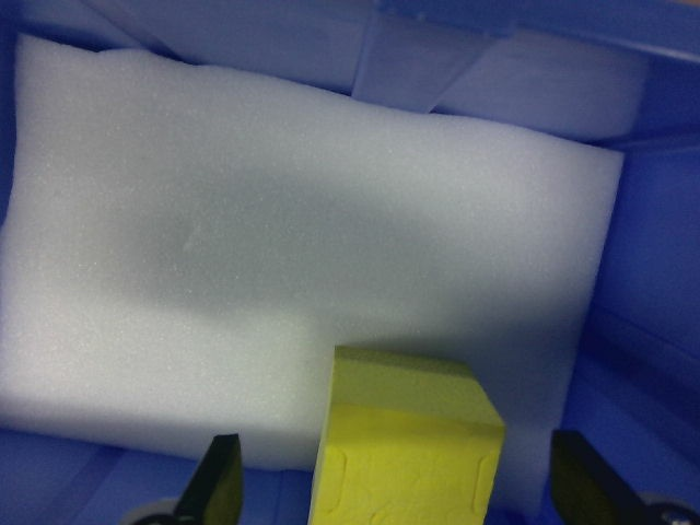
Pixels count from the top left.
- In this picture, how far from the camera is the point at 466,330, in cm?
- Around 22.7 cm.
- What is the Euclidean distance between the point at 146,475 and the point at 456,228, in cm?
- I'd say 17.2 cm.
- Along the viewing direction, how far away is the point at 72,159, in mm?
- 209 mm, roughly.
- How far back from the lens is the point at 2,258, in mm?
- About 215 mm.
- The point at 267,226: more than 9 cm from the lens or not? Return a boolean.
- true
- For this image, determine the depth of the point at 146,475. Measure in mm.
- The camera is 219 mm from the point at 146,475.
